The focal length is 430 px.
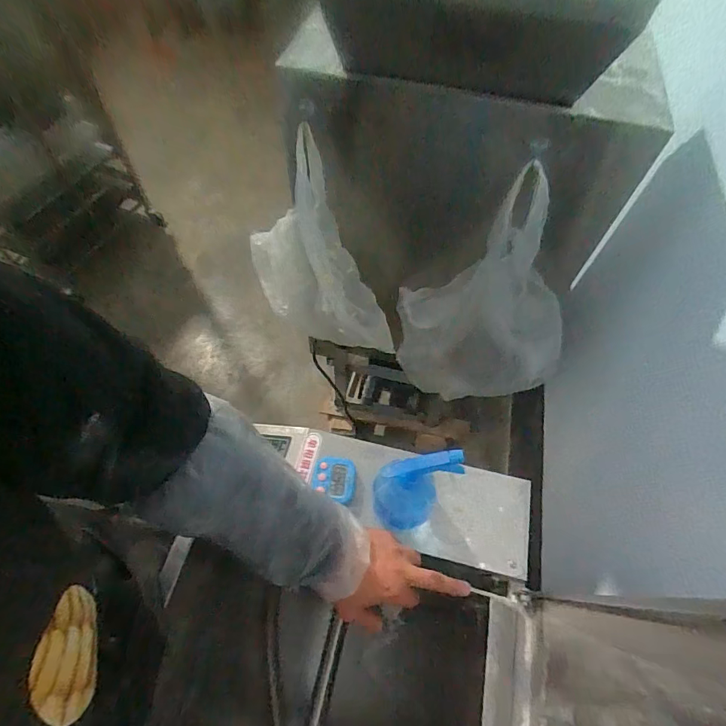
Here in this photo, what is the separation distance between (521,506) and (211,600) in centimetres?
56.8

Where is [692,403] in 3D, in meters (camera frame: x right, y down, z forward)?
(0.603, 0.075, 0.789)

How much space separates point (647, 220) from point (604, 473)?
59.9 cm

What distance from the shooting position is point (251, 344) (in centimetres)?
183.6

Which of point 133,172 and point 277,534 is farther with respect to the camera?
point 133,172

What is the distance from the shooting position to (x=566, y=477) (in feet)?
3.31

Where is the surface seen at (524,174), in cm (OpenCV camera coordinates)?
(25.6, -29.9, 68.5)

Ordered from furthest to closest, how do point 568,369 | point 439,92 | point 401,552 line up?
point 568,369
point 439,92
point 401,552

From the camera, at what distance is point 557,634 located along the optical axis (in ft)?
1.75

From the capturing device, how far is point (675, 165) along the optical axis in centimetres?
92.1

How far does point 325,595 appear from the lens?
1.618 feet

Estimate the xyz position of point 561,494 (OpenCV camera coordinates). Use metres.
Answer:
(0.466, 0.309, 1.010)

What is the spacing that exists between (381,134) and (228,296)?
1354mm

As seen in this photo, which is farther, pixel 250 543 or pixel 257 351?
pixel 257 351

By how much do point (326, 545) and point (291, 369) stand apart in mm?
1358

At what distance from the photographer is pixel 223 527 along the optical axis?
14.60 inches

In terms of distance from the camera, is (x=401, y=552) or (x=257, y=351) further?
(x=257, y=351)

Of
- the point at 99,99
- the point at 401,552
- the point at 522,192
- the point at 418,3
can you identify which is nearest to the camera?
the point at 418,3

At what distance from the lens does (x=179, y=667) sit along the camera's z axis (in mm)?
685

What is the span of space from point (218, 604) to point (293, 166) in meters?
0.82

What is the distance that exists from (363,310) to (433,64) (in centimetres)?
48.1

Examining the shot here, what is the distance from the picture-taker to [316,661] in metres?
0.87

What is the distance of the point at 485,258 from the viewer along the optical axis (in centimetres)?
81.4
